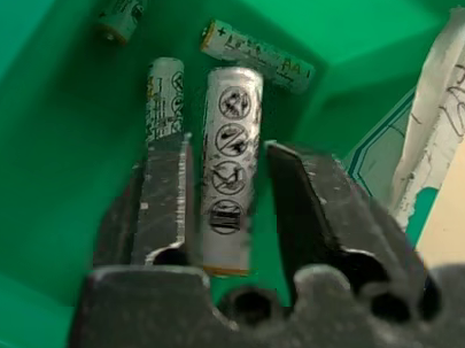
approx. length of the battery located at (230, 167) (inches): 2.2
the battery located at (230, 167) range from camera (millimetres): 124
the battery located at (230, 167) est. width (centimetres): 1.5
